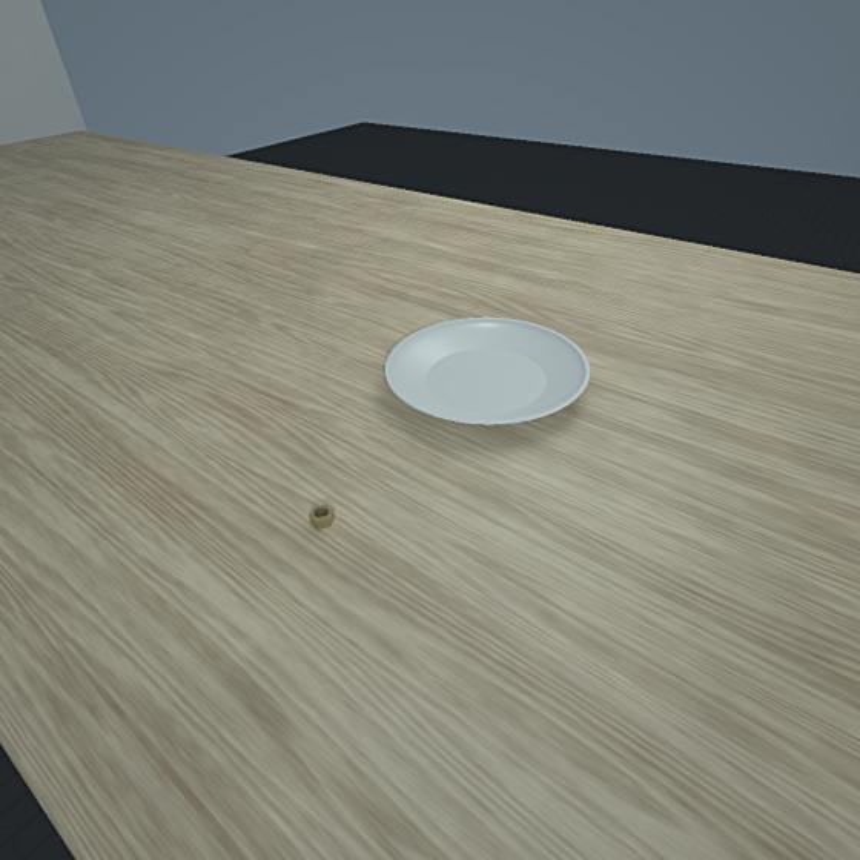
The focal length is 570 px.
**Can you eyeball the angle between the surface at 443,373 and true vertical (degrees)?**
90 degrees

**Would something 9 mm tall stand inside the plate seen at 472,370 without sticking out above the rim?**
yes

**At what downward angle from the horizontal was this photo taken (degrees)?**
38 degrees

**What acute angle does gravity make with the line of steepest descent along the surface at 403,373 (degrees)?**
64 degrees

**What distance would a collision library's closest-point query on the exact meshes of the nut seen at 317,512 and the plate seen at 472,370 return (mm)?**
97 mm

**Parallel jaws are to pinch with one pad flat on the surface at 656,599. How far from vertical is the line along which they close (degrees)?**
0 degrees

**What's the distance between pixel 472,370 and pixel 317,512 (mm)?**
185 mm

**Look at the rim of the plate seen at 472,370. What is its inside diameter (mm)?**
150 mm

